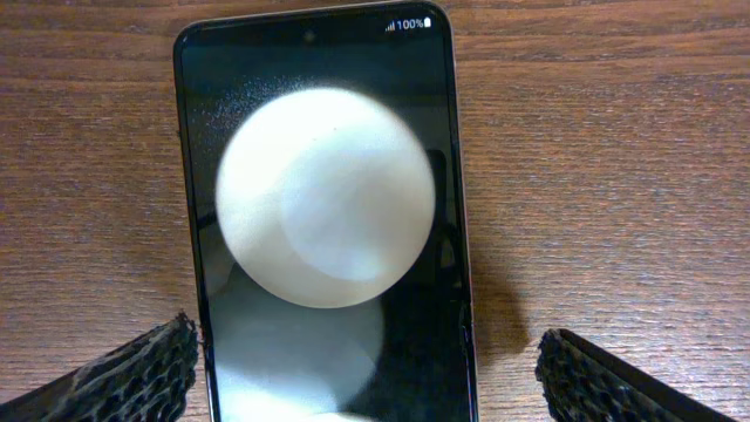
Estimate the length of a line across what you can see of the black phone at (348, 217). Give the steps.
Real size ~ 7.6 cm
Opposite edges: (191, 230), (465, 209)
Apparent size = sqrt((465 - 191)**2 + (230 - 209)**2) = 275 px
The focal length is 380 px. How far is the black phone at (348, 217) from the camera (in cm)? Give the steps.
Depth = focal length * real size / apparent size = 380 * 7.6 / 275 = 10.5 cm
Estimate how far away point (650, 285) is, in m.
0.107
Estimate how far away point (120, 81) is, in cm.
11.2
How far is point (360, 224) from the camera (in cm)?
10.4
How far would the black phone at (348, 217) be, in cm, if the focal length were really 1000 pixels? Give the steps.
Depth = focal length * real size / apparent size = 1000 * 7.6 / 275 = 27.6 cm
